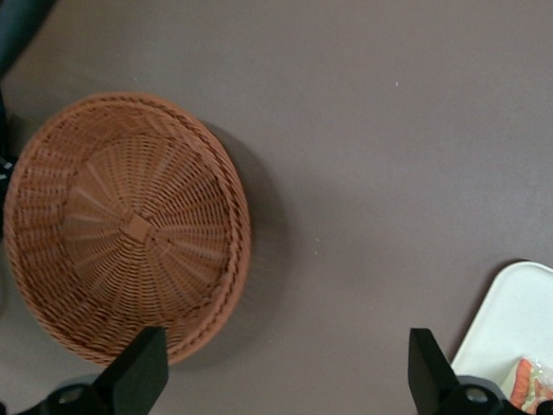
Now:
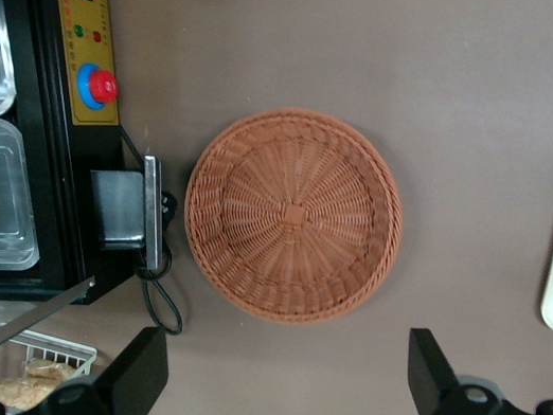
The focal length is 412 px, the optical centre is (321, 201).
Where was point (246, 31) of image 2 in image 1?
[154, 1]
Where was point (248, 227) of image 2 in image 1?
[88, 226]
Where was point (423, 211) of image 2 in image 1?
[293, 274]
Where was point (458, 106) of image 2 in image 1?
[368, 156]
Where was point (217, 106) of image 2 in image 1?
[100, 77]
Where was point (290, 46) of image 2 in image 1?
[196, 31]
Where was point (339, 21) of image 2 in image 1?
[257, 17]
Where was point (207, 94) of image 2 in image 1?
[92, 60]
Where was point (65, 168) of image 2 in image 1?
out of view
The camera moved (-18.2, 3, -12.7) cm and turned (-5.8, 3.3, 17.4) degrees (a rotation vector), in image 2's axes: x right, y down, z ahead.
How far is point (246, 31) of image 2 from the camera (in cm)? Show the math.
In image 1: (154, 1)
Lens distortion: small
With the camera's turn undone = (154, 1) rotated by (5.8, -3.3, -17.4) degrees = (53, 10)
Parallax in x = 53 - 246 = -193 px
Pixels from centre = 53 - 321 = -268 px
Depth = (focal length · move right - pixels from centre · move ahead) / parallax = (412 · (-18.2) - (-268) · (-12.7)) / (-193) = (-7498.4 - 3403.6) / (-193) = -10902 / (-193) = 56.5 cm
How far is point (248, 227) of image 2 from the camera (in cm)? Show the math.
In image 1: (88, 226)
Lens distortion: small
With the camera's turn undone = (88, 226) rotated by (5.8, -3.3, -17.4) degrees = (71, 259)
Parallax in x = 71 - 248 = -177 px
Pixels from centre = 71 - 321 = -250 px
Depth = (focal length · move right - pixels from centre · move ahead) / parallax = (412 · (-18.2) - (-250) · (-12.7)) / (-177) = (-7498.4 - 3175) / (-177) = -10673.4 / (-177) = 60.3 cm
